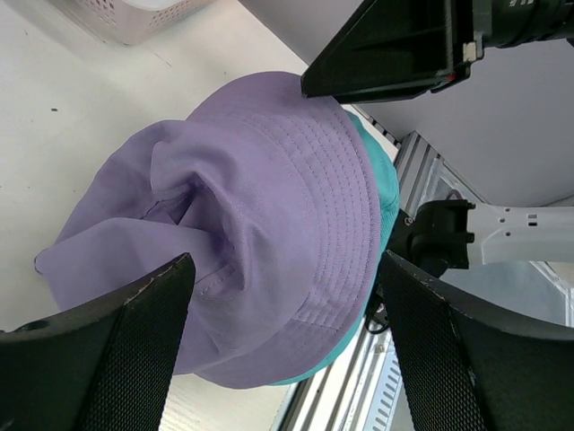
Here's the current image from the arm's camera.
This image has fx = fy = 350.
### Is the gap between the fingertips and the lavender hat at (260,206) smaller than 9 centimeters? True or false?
true

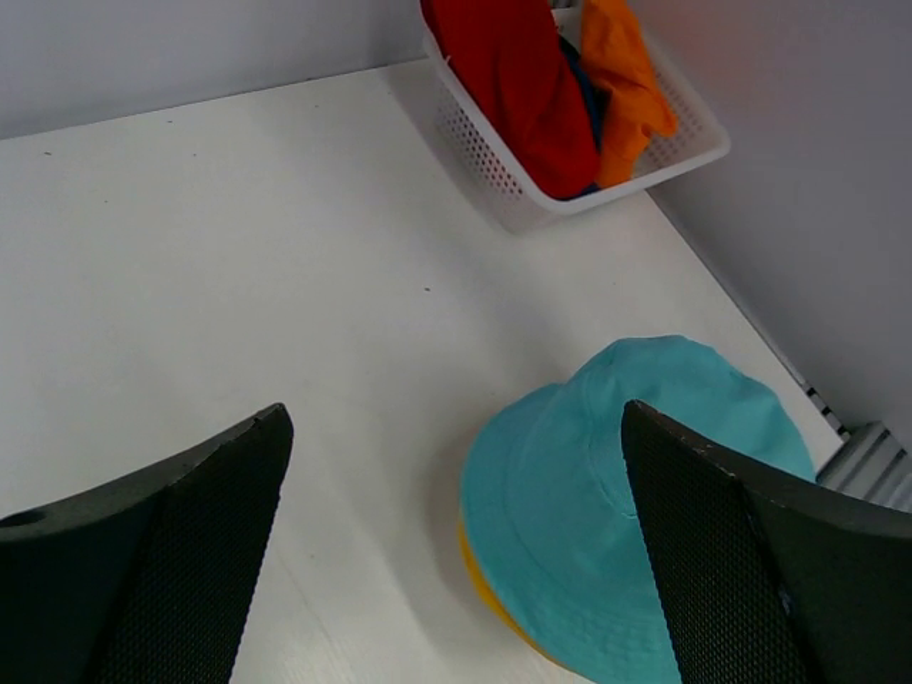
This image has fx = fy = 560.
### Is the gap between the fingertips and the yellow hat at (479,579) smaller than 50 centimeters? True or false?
true

